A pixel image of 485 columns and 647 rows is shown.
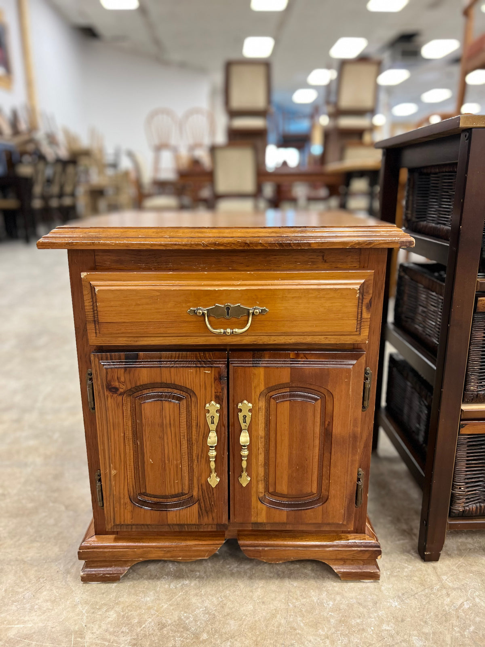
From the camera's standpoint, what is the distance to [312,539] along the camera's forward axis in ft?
2.97

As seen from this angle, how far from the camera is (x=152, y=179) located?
688 centimetres

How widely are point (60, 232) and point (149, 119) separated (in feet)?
32.0

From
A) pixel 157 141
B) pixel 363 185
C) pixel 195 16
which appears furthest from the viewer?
pixel 157 141

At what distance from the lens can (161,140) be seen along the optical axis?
8.84 metres

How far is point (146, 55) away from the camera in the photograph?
1018 cm

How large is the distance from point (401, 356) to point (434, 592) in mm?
599

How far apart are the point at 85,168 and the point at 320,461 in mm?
8526

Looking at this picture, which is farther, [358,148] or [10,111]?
[10,111]

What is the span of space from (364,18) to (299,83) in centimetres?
418

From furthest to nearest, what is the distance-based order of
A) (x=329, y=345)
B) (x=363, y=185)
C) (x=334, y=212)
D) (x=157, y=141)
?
(x=157, y=141), (x=363, y=185), (x=334, y=212), (x=329, y=345)

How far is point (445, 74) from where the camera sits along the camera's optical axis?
1023 centimetres

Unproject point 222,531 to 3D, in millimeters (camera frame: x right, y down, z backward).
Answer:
(-40, 412, -915)

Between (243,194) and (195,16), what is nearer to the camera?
(243,194)

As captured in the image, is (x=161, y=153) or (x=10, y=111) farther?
(x=161, y=153)

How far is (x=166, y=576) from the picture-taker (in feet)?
2.99

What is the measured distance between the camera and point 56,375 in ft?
6.31

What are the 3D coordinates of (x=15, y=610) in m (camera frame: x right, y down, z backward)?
(-0.41, 0.52, -0.84)

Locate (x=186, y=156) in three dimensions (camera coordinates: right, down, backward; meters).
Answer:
(-1.18, -3.52, -9.73)

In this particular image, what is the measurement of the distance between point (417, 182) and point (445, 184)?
160 mm

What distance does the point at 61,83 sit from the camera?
8.34 meters

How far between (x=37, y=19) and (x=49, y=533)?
8.49 m

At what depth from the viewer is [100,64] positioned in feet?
32.3
